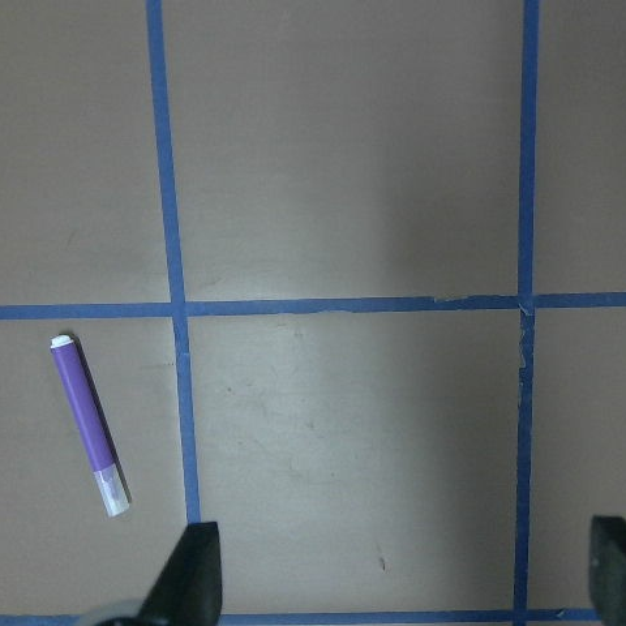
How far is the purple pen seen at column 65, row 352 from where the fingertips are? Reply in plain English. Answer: approx 331 mm
